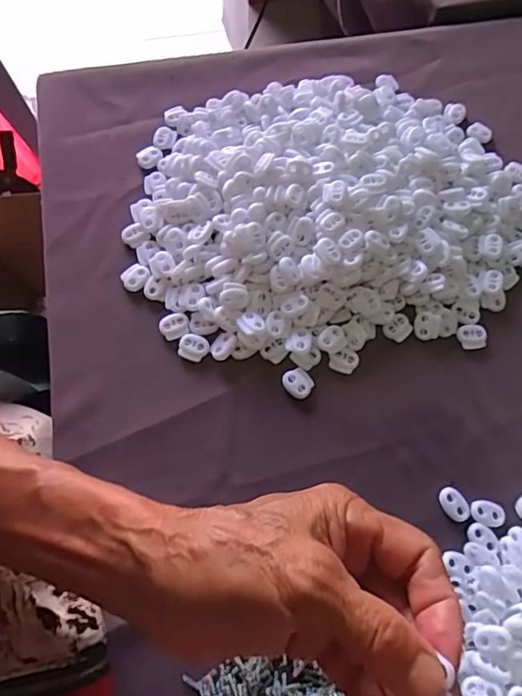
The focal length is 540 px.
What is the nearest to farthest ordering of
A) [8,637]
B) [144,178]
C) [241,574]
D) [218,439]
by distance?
[241,574] < [8,637] < [218,439] < [144,178]

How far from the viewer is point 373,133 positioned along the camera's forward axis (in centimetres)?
42.9

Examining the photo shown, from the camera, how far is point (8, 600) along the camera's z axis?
300 millimetres

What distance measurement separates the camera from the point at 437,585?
0.212 metres

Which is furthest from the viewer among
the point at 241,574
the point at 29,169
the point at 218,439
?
the point at 29,169

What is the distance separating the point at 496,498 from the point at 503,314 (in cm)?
13.8

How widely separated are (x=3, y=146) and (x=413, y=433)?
36.34 inches

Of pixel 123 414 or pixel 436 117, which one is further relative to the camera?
pixel 436 117

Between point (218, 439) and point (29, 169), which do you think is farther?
point (29, 169)

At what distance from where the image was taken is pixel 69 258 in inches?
16.94

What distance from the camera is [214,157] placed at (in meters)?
0.428

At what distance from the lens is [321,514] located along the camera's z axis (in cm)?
21.8

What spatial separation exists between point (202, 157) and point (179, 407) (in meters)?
0.200

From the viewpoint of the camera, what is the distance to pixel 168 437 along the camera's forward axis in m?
0.390

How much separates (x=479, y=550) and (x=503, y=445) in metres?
0.074

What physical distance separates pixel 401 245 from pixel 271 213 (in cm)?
10.3

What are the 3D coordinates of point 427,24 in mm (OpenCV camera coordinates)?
(170, -332, 515)

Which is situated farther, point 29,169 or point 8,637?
point 29,169

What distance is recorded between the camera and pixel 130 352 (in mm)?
409

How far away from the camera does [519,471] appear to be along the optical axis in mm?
383

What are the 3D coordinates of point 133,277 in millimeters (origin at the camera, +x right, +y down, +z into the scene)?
(-99, -56, 419)

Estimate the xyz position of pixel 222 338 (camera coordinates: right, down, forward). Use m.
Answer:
(-0.028, -0.008, 0.404)

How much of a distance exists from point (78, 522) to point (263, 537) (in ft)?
0.263
